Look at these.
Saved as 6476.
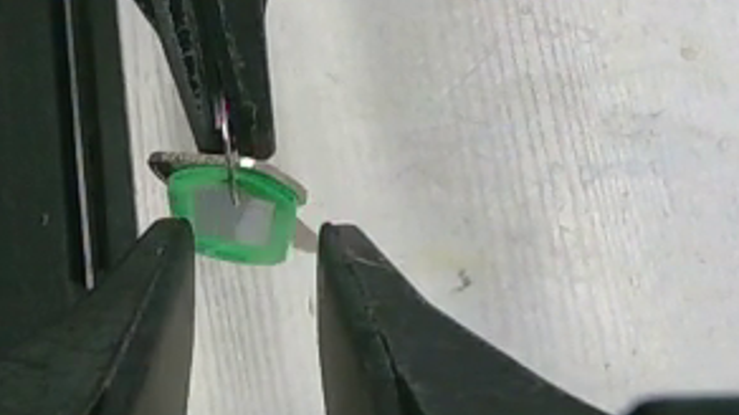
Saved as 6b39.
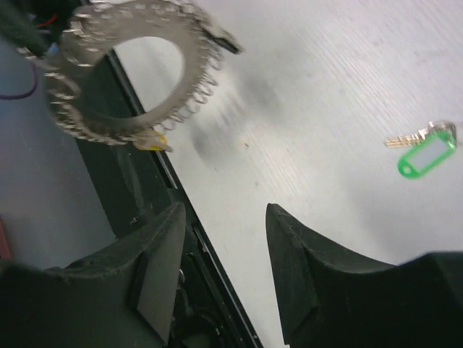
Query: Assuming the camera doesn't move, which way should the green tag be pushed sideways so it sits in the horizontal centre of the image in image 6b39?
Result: left
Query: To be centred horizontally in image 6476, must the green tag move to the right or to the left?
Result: right
